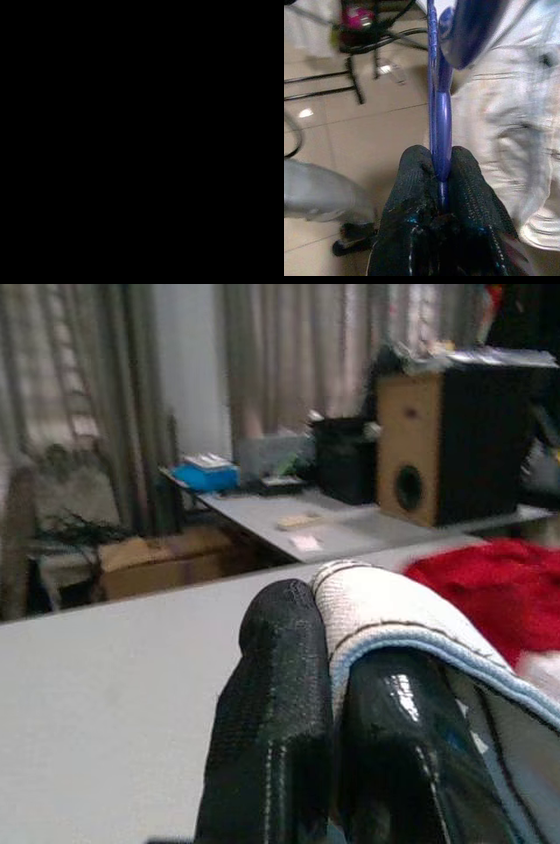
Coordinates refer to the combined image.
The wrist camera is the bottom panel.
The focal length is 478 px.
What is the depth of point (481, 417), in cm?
91.1
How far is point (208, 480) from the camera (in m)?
1.436
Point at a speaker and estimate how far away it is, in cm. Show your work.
Location: (463, 443)
Endpoints: (454, 370), (454, 522)
Apparent span = 522 - 370 = 152 px
True span ~ 29.0 cm
Depth = focal length * true span / apparent span = 478 * 29.0 / 152 = 91.2 cm
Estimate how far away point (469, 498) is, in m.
0.958
